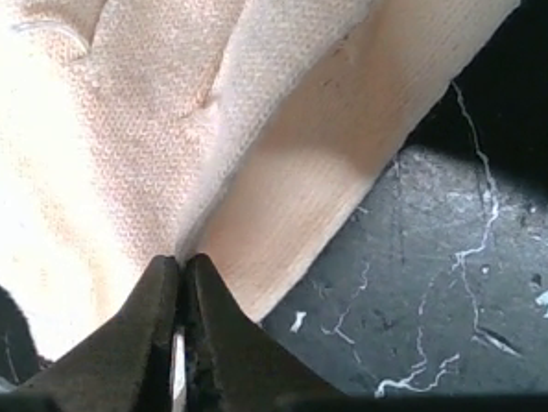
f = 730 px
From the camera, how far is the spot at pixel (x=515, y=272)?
16.6 centimetres
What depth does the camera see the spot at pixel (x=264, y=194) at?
14.7 centimetres
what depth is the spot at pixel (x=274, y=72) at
12.6 centimetres
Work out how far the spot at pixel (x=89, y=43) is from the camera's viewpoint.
14.2 centimetres
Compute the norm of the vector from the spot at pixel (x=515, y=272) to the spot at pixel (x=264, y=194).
6.1 centimetres
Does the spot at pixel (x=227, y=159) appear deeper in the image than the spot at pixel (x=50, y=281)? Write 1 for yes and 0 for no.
0
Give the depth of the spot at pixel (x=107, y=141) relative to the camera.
14.4 centimetres
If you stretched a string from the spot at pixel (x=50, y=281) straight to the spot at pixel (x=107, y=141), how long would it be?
4.1 centimetres
